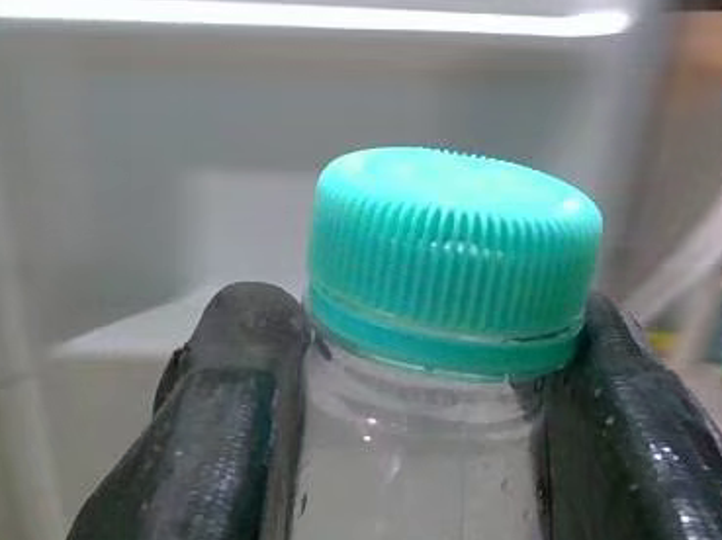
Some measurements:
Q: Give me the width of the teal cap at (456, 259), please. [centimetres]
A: A gripper closing on the teal cap at (456, 259) needs an opening of about 2.9 cm.
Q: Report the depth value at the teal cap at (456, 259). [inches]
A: In camera coordinates, the teal cap at (456, 259) has a depth of 2.9 in.
